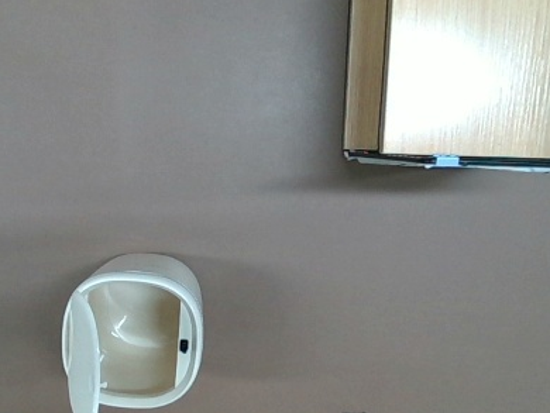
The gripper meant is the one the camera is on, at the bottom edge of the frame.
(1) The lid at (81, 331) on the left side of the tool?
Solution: Yep
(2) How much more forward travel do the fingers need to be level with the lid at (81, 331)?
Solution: 348 millimeters
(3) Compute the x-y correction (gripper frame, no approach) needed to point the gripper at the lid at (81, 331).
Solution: Left by 124 millimeters / down by 94 millimeters
